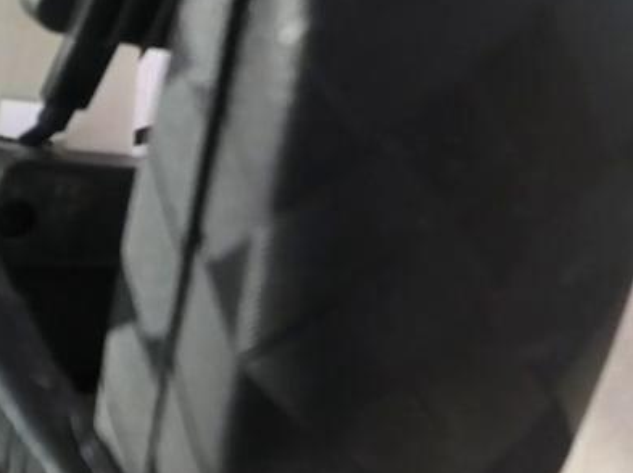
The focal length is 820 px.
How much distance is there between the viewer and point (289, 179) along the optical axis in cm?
6.8

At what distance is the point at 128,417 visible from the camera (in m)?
0.086

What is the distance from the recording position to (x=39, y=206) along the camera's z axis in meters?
0.147

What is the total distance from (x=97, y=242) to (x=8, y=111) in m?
0.033

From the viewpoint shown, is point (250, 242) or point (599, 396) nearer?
point (250, 242)

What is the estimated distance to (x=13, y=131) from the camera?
161 millimetres

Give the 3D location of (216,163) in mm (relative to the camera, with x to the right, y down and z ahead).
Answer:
(-9, -6, 72)

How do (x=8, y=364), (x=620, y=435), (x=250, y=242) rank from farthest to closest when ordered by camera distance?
(x=620, y=435) → (x=8, y=364) → (x=250, y=242)

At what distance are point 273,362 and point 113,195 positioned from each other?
0.092 metres

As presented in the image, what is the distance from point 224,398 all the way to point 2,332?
39mm

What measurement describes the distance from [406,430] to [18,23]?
0.383ft

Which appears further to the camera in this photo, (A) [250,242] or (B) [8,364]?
(B) [8,364]

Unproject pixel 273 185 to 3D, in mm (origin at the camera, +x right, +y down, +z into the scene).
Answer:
(-4, -4, 69)

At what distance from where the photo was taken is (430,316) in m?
0.075

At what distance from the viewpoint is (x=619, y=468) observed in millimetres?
337

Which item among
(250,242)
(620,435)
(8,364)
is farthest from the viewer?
(620,435)

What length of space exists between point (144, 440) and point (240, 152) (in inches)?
1.29

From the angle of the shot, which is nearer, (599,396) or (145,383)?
(145,383)

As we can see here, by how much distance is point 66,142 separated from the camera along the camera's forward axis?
0.545 feet

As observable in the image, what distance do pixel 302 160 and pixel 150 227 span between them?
2.0 centimetres

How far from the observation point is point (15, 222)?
0.480ft

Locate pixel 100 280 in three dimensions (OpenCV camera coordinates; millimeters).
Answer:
(-43, 9, 160)

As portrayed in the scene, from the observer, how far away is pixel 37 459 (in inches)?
3.40
